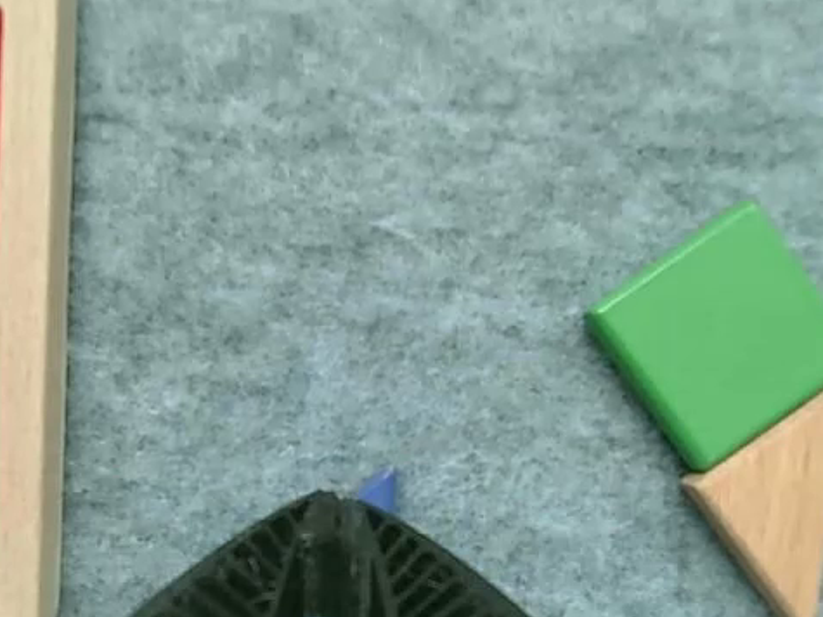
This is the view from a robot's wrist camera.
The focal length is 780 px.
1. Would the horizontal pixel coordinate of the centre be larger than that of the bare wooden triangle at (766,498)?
no
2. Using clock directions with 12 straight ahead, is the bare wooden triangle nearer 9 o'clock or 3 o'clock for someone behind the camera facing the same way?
3 o'clock
